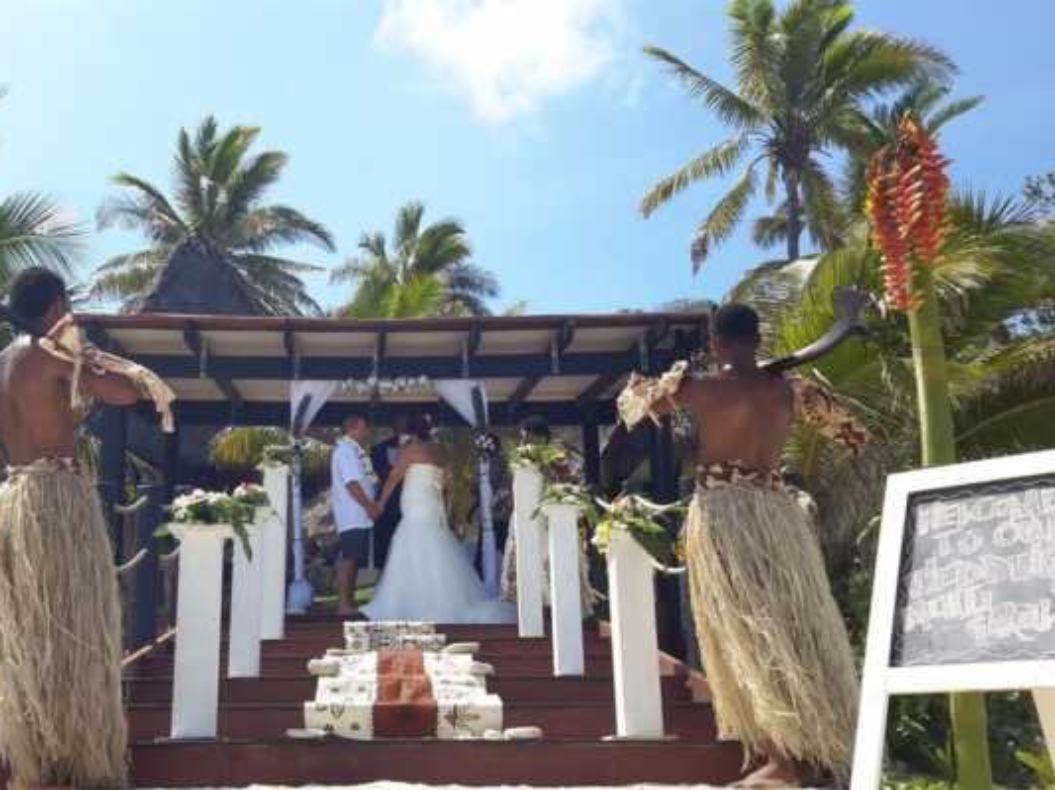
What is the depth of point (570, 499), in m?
5.73
